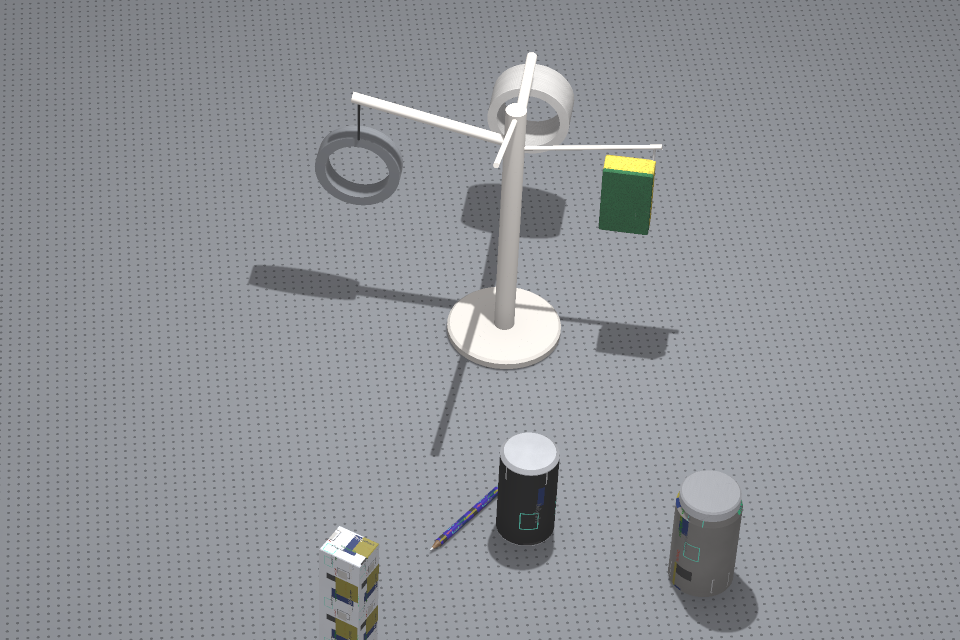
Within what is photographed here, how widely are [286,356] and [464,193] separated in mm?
374

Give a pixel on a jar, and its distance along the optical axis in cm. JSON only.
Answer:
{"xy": [705, 533], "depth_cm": 325.1}

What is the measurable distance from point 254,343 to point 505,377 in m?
0.304

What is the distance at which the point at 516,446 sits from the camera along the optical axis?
10.886 feet

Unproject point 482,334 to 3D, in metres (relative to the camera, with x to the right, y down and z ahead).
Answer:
(0.003, 0.017, 3.607)

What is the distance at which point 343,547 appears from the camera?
3106mm

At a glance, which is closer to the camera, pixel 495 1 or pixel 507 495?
pixel 507 495

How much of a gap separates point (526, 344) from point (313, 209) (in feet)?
1.201

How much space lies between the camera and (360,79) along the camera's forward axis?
3981 millimetres

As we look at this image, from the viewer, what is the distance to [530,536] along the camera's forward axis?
11.021 ft

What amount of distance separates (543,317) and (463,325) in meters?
0.098

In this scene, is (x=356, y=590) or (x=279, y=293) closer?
(x=356, y=590)

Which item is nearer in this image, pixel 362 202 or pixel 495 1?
pixel 362 202

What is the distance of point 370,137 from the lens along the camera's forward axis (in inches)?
136.61

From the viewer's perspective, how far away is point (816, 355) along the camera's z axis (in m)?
3.622

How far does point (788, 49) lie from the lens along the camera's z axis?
13.330 ft

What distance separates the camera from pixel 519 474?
10.808ft

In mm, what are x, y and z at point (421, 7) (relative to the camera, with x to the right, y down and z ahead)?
(-80, -426, 4102)
